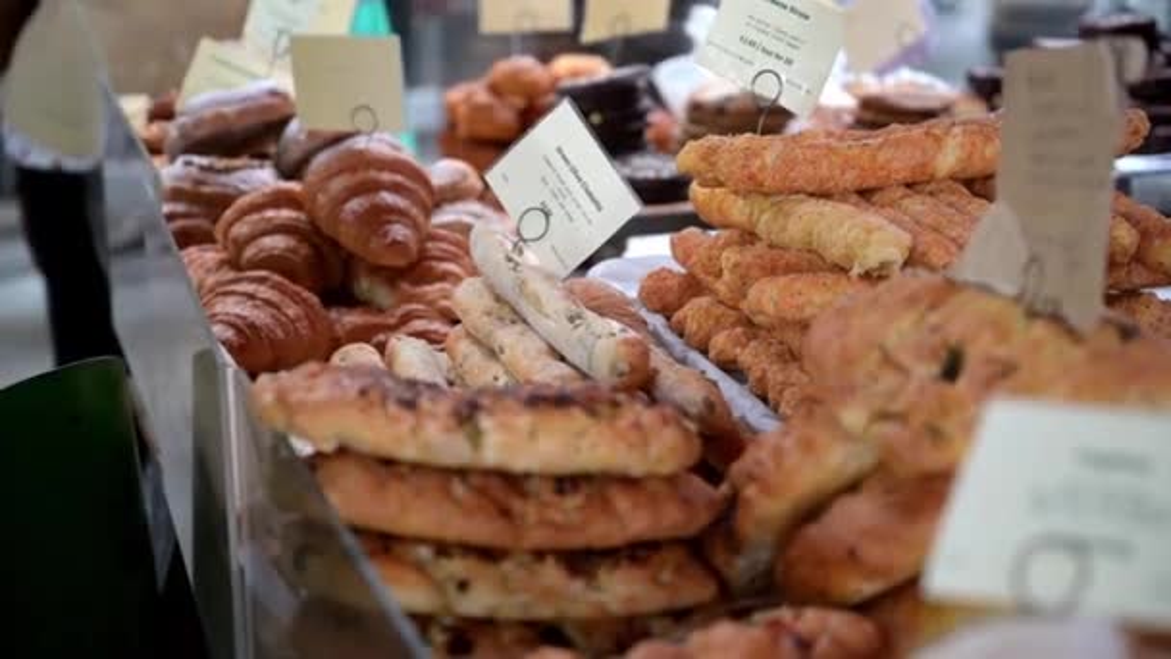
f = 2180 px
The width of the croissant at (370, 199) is 9 centimetres.
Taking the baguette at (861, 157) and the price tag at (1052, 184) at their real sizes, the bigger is the baguette.
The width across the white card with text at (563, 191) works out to 8 centimetres.
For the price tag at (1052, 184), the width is 6 centimetres.
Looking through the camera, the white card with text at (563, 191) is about 148 centimetres away.
